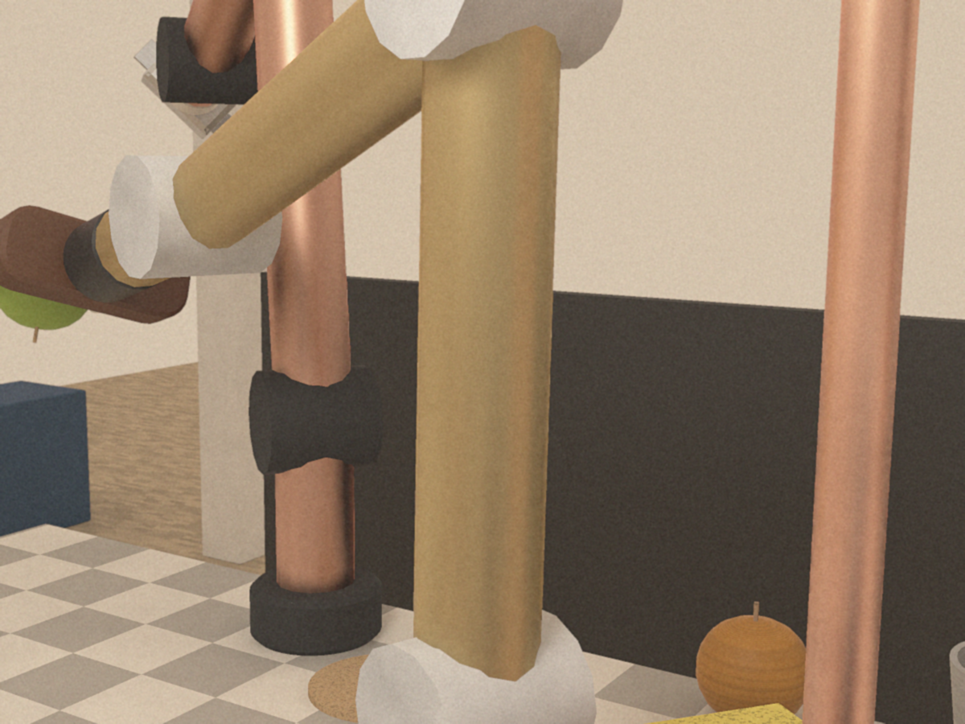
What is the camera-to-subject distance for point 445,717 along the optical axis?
1.418ft

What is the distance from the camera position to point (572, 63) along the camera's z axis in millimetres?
444

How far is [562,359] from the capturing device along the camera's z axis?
107.0 cm

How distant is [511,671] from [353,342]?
75.9 cm

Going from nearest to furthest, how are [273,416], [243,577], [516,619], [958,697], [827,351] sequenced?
1. [827,351]
2. [516,619]
3. [958,697]
4. [273,416]
5. [243,577]

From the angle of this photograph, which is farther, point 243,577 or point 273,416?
point 243,577

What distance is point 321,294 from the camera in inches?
29.59

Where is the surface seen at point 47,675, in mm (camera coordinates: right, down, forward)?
(-252, 181, 726)

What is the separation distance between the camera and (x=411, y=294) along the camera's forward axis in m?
1.145

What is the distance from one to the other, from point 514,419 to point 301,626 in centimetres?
36.6

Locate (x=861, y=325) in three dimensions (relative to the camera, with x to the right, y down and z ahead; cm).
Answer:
(11.7, -1.1, 38.7)

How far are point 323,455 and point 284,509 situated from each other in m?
0.044

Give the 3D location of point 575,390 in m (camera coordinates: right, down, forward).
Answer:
(0.079, 0.024, 1.067)

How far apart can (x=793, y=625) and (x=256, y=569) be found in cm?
237.9

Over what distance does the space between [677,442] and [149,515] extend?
9.551 ft

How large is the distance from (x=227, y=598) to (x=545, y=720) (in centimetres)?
44.7

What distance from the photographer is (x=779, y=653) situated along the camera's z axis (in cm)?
64.9

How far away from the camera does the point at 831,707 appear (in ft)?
1.336

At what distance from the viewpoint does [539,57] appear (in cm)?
41.7

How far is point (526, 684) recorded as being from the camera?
1.491ft

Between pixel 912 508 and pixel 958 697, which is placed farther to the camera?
pixel 912 508

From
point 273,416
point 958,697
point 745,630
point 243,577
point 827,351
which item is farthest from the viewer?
point 243,577

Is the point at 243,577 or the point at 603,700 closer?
the point at 603,700
